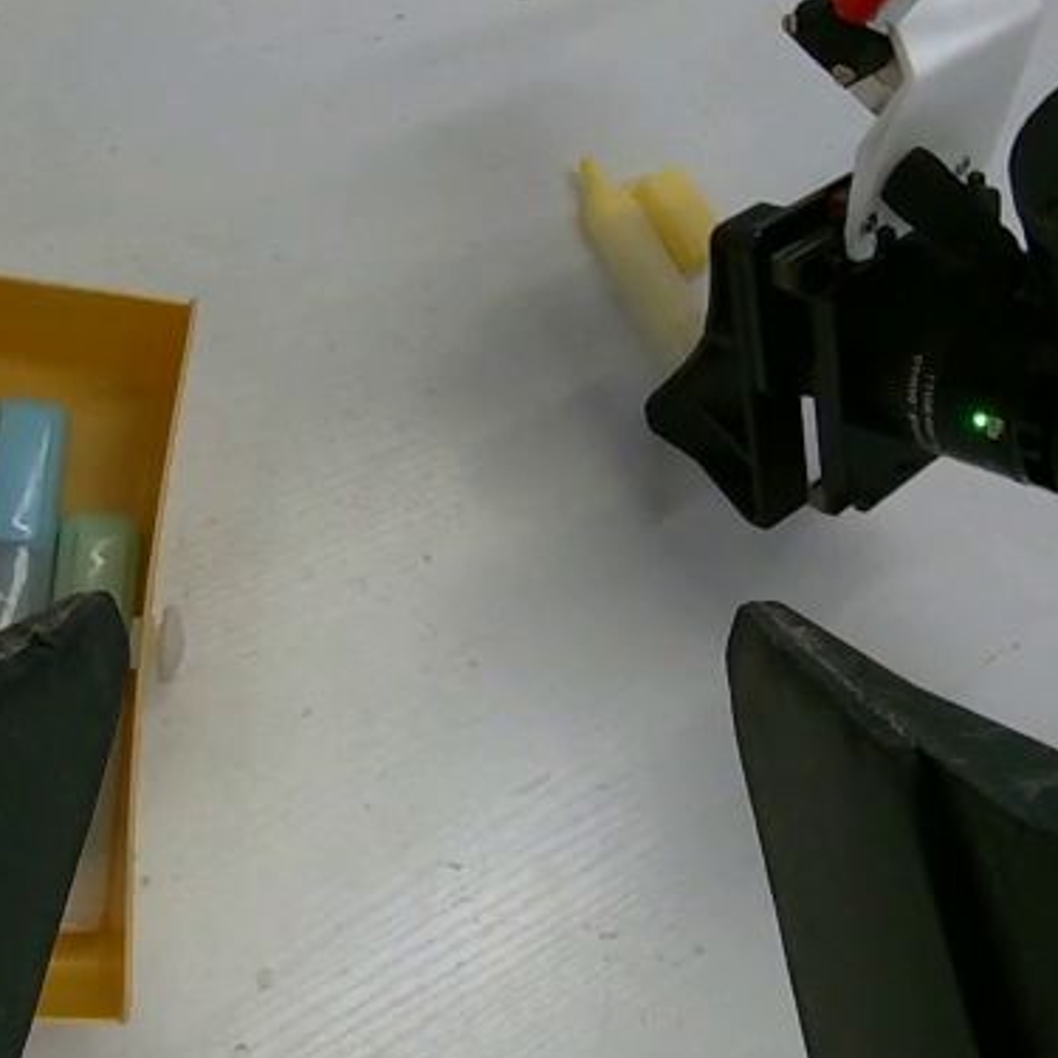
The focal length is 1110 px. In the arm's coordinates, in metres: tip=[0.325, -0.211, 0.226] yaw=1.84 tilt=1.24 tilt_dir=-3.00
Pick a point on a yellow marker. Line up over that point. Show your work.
Yellow marker: pixel (630, 246)
Where the gripper would land: (216, 762)
Gap right in the picture ≈ 0.136 m
Gap up in the picture ≈ 0.193 m
Picture right, in the arm's axes = (cos(yaw), sin(yaw)) = (cos(1.84), sin(1.84)) = (-0.266, 0.964)
Picture up, in the arm's axes = (-sin(yaw), cos(yaw)) = (-0.964, -0.266)
Move = gap right × picture right + gap up × picture up = 0.136 × (-0.266, 0.964) + 0.193 × (-0.964, -0.266) = (-0.222, 0.080) m
New position = tip + move = (0.325, -0.211) + (-0.222, 0.080) = (0.103, -0.131) m
Distance to move = √((-0.222)² + 0.080²) = 0.236 m
Already lined up (within 0.02 m)? 0.236 ≥ 0.02, so no
